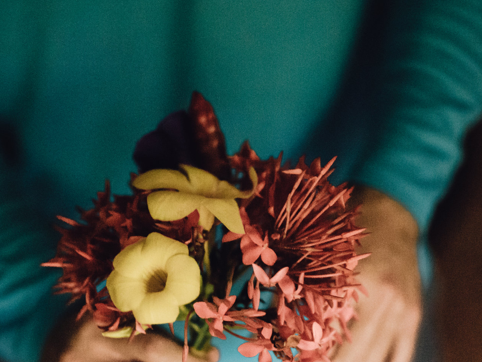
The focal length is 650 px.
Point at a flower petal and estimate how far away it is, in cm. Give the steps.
Position in the image: (162, 180)
Edge pixels: (133, 180), (190, 182)
Apparent span = √((190 - 133)² + (182 - 180)²) = 57 px
Physical span ≈ 2.9 cm
Depth = focal length × physical span / apparent span = 650 × 2.9 / 57 = 33.1 cm
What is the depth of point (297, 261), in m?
0.34
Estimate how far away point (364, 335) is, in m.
0.47
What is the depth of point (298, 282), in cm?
33.5
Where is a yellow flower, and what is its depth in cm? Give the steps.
Position in the image: (193, 196)
Edge pixels: (132, 183), (248, 197)
Apparent span = √((248 - 132)² + (197 - 183)²) = 117 px
Physical span ≈ 5.8 cm
Depth = focal length × physical span / apparent span = 650 × 5.8 / 117 = 32.2 cm
